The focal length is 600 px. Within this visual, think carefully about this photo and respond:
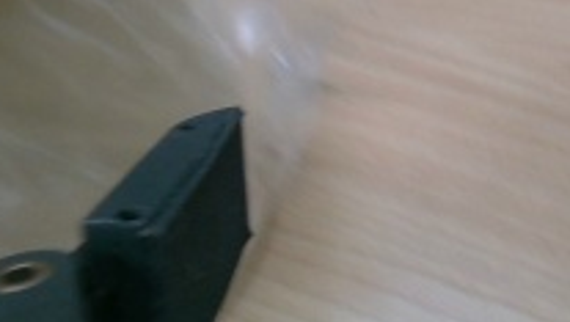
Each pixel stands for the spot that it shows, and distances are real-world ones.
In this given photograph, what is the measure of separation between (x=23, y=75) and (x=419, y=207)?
12.6 cm

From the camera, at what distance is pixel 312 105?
0.737ft

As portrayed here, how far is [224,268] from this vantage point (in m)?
0.090

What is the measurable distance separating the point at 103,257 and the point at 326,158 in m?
0.148

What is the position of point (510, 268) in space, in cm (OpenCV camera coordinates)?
(6.7, 3.2, 17.2)

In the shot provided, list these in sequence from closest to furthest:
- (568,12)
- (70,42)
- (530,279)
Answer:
1. (70,42)
2. (530,279)
3. (568,12)

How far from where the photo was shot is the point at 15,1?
98mm

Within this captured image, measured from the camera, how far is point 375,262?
18.6cm

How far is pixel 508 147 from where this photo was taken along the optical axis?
0.643ft

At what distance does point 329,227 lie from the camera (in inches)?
7.77

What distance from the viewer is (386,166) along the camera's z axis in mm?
205

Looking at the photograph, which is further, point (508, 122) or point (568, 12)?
point (568, 12)

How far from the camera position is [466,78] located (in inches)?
8.60

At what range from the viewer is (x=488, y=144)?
0.199 meters

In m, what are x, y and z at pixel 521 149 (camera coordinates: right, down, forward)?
(0.080, -0.003, 0.194)

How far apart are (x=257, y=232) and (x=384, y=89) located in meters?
0.072

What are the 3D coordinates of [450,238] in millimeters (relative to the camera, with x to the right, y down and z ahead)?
(51, 24, 183)

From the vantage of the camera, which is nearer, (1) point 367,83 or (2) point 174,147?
(2) point 174,147

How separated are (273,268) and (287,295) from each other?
11 mm

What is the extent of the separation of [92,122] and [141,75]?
0.012 metres

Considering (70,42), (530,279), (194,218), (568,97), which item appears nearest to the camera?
(194,218)

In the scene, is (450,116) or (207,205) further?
(450,116)
